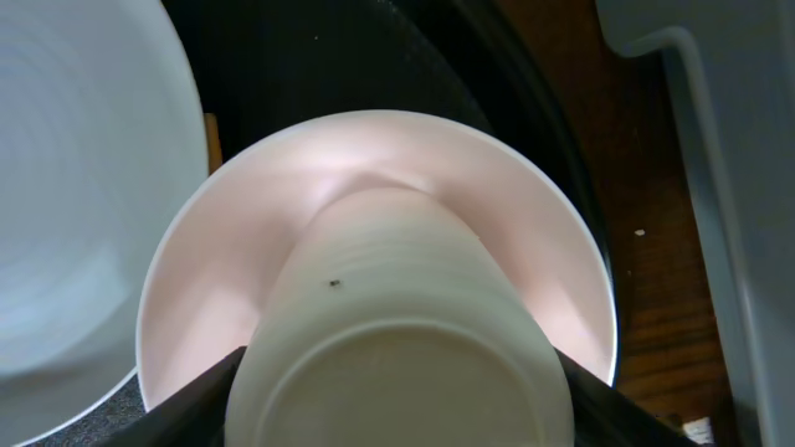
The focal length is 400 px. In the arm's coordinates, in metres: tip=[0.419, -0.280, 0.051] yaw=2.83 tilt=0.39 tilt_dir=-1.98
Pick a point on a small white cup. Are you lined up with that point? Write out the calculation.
Small white cup: at (404, 309)
Where the gripper would land: (394, 367)
Gap right in the picture ≈ 0.000 m
Gap up in the picture ≈ 0.022 m
Picture right, in the arm's axes = (cos(yaw), sin(yaw)) = (cos(2.83), sin(2.83)) = (-0.952, 0.307)
Picture up, in the arm's axes = (-sin(yaw), cos(yaw)) = (-0.307, -0.952)
Move = gap right × picture right + gap up × picture up = 0.000 × (-0.952, 0.307) + 0.022 × (-0.307, -0.952) = (-0.007, -0.021) m
New position = tip + move = (0.419, -0.280) + (-0.007, -0.021) = (0.412, -0.301) m
Distance to move = √((-0.007)² + (-0.021)²) = 0.022 m
Lined up (within 0.02 m)? 0.022 ≥ 0.02, so no
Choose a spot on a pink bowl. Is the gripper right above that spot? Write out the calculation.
Pink bowl: at (224, 260)
Where the gripper would land: (394, 367)
Gap right in the picture ≈ -0.048 m
Gap up in the picture ≈ 0.022 m
Picture right, in the arm's axes = (cos(yaw), sin(yaw)) = (cos(2.83), sin(2.83)) = (-0.952, 0.307)
Picture up, in the arm's axes = (-sin(yaw), cos(yaw)) = (-0.307, -0.952)
Move = gap right × picture right + gap up × picture up = -0.048 × (-0.952, 0.307) + 0.022 × (-0.307, -0.952) = (0.039, -0.036) m
New position = tip + move = (0.419, -0.280) + (0.039, -0.036) = (0.458, -0.316) m
Distance to move = √(0.039² + (-0.036)²) = 0.053 m
Lined up (within 0.02 m)? 0.053 ≥ 0.02, so no
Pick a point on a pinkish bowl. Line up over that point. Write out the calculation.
Pinkish bowl: at (372, 148)
Where the gripper would land: (394, 367)
Gap right in the picture ≈ -0.007 m
Gap up in the picture ≈ 0.054 m
Picture right, in the arm's axes = (cos(yaw), sin(yaw)) = (cos(2.83), sin(2.83)) = (-0.952, 0.307)
Picture up, in the arm's axes = (-sin(yaw), cos(yaw)) = (-0.307, -0.952)
Move = gap right × picture right + gap up × picture up = -0.007 × (-0.952, 0.307) + 0.054 × (-0.307, -0.952) = (-0.010, -0.054) m
New position = tip + move = (0.419, -0.280) + (-0.010, -0.054) = (0.409, -0.334) m
Distance to move = √((-0.010)² + (-0.054)²) = 0.055 m
Lined up to begin with (within 0.02 m)? 0.055 ≥ 0.02, so no
